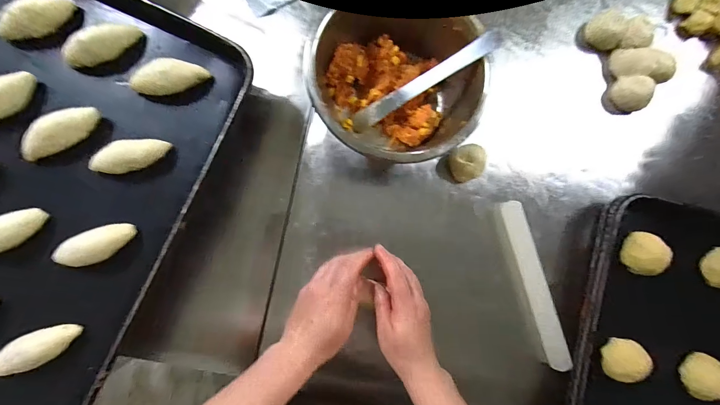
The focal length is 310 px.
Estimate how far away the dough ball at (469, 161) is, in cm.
41.6
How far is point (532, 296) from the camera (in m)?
0.403
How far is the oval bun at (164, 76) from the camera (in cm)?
37.1
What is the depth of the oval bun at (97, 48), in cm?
36.4
